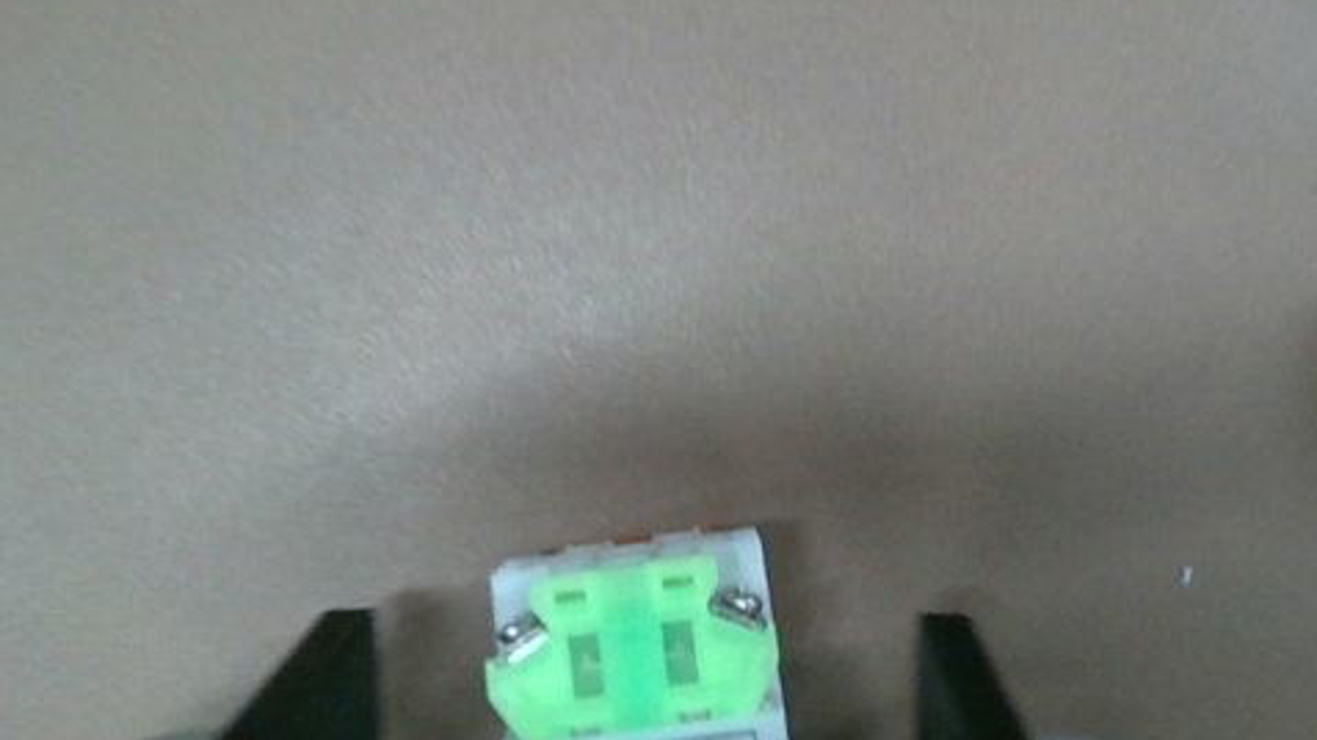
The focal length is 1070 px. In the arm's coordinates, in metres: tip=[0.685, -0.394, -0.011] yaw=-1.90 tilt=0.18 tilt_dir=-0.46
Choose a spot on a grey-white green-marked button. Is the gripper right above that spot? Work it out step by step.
Grey-white green-marked button: pixel (636, 694)
Going straight down, the gripper lands at: (648, 651)
Gap right in the image ~ -0.001 m
Gap up in the image ~ 0.002 m
Image right, in the arm's axes = (cos(yaw), sin(yaw)) = (cos(-1.90), sin(-1.90)) = (-0.323, -0.946)
Image up, in the arm's axes = (-sin(yaw), cos(yaw)) = (0.946, -0.323)
Move = gap right * image right + gap up * image up = -0.001 * (-0.323, -0.946) + 0.002 * (0.946, -0.323) = (0.002, 0.000) m
New position = tip + move = (0.685, -0.394) + (0.002, 0.000) = (0.687, -0.394) m
Distance to move = sqrt(0.002**2 + 0.000**2) = 0.002 m
Lined up (within 0.02 m)? 0.002 < 0.02, so yes
